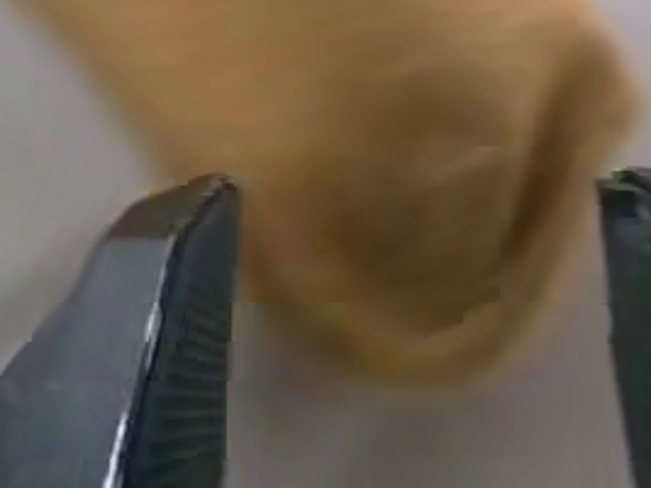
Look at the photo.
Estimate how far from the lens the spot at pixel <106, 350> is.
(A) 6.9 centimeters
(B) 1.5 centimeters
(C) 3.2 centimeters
A
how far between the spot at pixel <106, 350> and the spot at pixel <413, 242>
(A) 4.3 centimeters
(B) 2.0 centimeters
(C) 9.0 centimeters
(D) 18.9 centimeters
A
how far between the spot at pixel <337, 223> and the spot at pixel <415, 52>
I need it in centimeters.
2.1 centimeters
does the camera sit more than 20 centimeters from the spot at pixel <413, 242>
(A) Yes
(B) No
B
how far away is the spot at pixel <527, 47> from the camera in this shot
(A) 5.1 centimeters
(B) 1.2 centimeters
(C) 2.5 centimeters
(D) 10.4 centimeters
D
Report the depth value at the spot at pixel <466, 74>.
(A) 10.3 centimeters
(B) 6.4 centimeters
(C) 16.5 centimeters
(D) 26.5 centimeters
A
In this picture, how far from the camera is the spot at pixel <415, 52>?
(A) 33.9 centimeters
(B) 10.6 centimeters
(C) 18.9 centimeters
B
